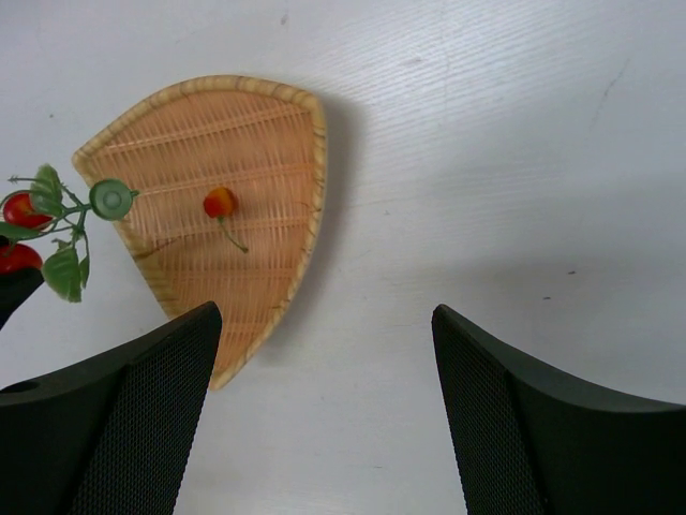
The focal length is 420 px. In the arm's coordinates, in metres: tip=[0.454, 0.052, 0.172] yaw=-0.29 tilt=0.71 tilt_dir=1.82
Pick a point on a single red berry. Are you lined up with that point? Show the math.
Single red berry: at (220, 203)
Spot straight below the gripper: (426, 227)
Error right in the image ≈ -0.158 m
Error up in the image ≈ 0.008 m
Image right, in the arm's axes = (cos(yaw), sin(yaw)) = (cos(-0.29), sin(-0.29)) = (0.958, -0.286)
Image up, in the arm's axes = (-sin(yaw), cos(yaw)) = (0.286, 0.958)
Move = error right * image right + error up * image up = -0.158 * (0.958, -0.286) + 0.008 * (0.286, 0.958) = (-0.149, 0.053) m
New position = tip + move = (0.454, 0.052) + (-0.149, 0.053) = (0.305, 0.105) m
Distance to move = sqrt((-0.149)^2 + 0.053^2) = 0.158 m
Lined up (within 0.02 m)? 0.158 >= 0.02, so no
